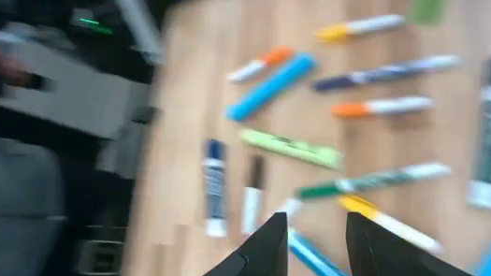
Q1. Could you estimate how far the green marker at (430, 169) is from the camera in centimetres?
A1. 24.9

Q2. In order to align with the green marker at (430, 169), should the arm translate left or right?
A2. right

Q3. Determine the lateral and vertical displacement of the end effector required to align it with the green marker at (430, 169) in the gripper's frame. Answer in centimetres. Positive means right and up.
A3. (10.7, -3.2)

